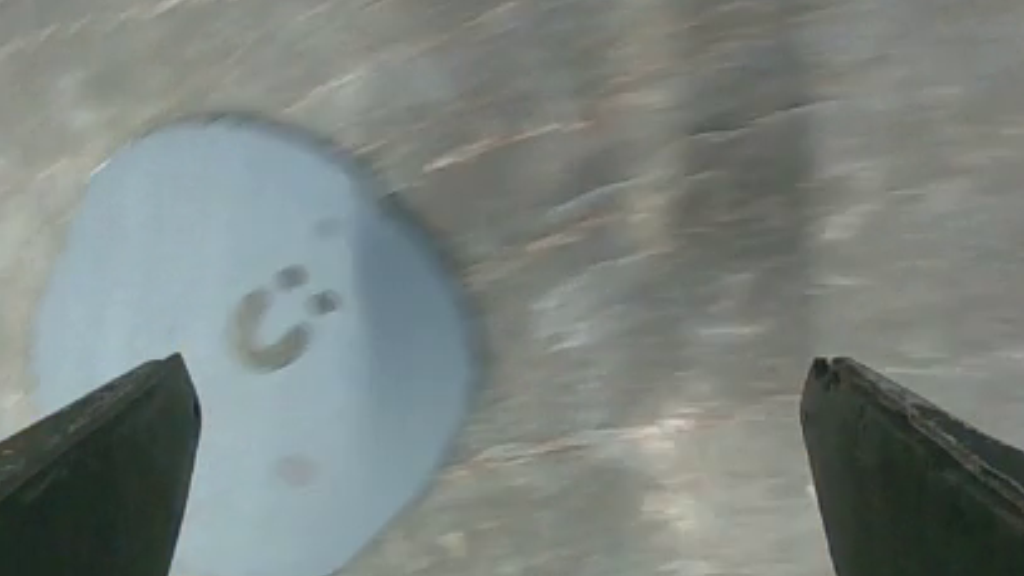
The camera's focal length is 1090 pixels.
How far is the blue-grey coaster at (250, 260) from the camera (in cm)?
20.5
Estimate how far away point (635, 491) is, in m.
0.211
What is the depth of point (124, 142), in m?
0.200
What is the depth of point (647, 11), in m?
0.194
